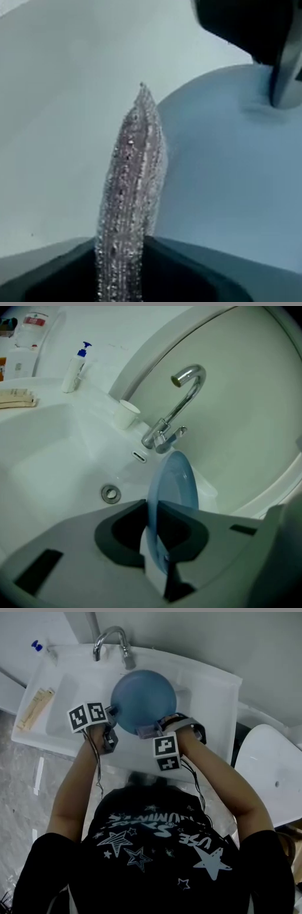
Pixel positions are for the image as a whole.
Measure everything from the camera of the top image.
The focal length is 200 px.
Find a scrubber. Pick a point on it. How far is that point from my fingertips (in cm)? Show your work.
Where the fingertips would meet: at (113, 230), depth ≈ 10.7 cm
Scrubber: at (127, 196), depth ≈ 8.8 cm
Ahead = object depth - fingertip depth = 8.8 - 10.7 = -1.9 cm
Right of the fingertips ≈ 0.8 cm
Down from the fingertips ≈ -2.6 cm
Total distance = √(ahead² + right² + down²) = √((-1.9)² + 0.8² + (-2.6)²) = 3.3 cm
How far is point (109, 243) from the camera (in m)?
0.082
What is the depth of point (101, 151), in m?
0.244
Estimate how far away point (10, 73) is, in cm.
17.5
